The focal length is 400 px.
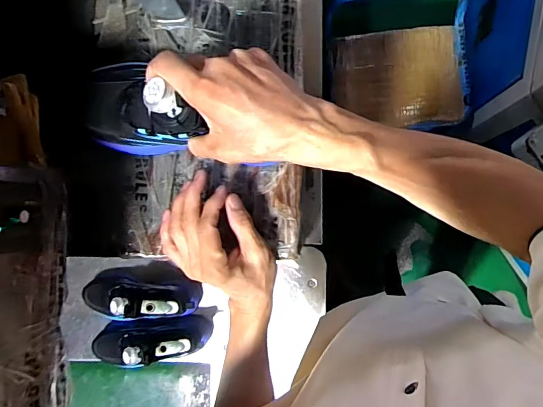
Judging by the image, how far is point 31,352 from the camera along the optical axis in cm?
38.3

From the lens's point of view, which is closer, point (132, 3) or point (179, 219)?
point (179, 219)

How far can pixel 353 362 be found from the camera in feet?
1.166

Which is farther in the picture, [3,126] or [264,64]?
[3,126]

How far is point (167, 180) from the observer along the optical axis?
1.471 feet

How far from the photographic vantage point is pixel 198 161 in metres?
0.443

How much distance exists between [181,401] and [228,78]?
77.9 cm

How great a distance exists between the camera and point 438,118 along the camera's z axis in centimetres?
105.0

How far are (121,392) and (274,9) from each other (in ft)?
2.700

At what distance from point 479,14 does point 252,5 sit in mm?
1065

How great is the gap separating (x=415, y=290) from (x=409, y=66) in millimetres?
665

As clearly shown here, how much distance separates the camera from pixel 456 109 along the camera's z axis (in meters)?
1.037

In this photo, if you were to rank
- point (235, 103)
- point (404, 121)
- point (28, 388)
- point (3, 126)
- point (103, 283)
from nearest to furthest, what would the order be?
point (235, 103)
point (28, 388)
point (3, 126)
point (103, 283)
point (404, 121)

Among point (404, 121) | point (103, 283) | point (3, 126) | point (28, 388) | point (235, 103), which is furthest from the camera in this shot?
point (404, 121)

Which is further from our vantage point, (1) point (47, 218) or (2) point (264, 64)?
(1) point (47, 218)

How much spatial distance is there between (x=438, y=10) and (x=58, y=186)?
1.422 meters

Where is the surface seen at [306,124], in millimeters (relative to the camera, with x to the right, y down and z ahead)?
(27, -60, 301)

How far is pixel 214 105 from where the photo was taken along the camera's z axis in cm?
30.0

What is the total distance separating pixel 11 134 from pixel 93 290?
510 mm

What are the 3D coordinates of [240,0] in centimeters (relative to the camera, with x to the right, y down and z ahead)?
(-3.3, -22.6, 44.8)

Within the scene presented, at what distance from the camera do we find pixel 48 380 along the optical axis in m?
0.394

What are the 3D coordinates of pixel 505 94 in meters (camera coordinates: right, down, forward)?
(0.561, -0.262, 0.911)

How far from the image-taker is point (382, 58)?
41.93 inches
